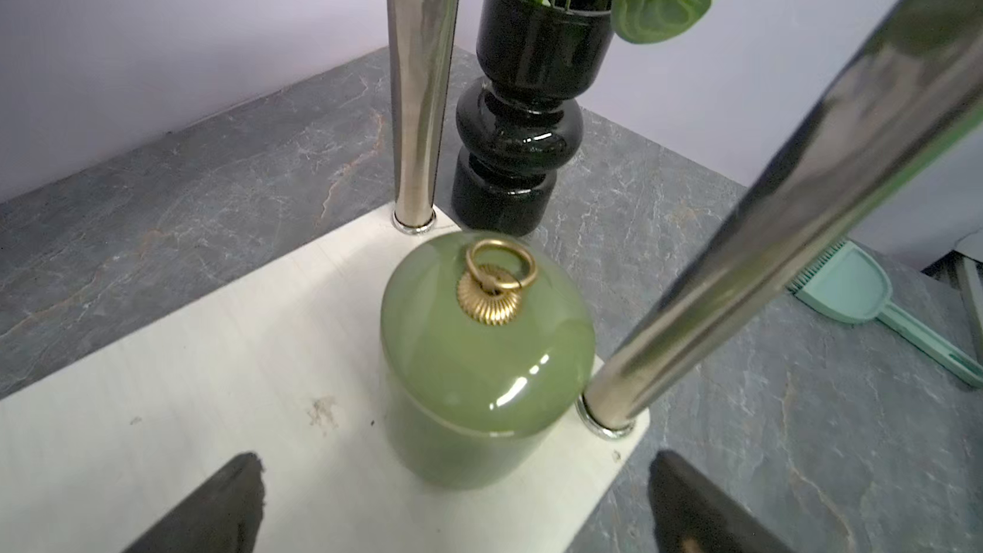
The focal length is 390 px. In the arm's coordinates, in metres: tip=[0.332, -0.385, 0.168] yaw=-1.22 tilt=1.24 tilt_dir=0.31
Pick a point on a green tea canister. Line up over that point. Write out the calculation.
Green tea canister: at (482, 367)
Where the gripper would land: (425, 545)
Offset right in the picture: about 0.011 m
Offset up in the picture: about 0.029 m
Picture right, in the arm's axes = (cos(yaw), sin(yaw)) = (cos(-1.22), sin(-1.22)) = (0.344, -0.939)
Picture up, in the arm's axes = (-sin(yaw), cos(yaw)) = (0.939, 0.344)
Move = offset right * picture right + offset up * picture up = 0.011 * (0.344, -0.939) + 0.029 * (0.939, 0.344) = (0.031, 0.000) m
Goal = tip + move = (0.332, -0.385) + (0.031, 0.000) = (0.363, -0.385) m
Distance to move = sqrt(0.031^2 + 0.000^2) = 0.031 m
Lined up before the move (within 0.02 m)? 0.031 >= 0.02, so no
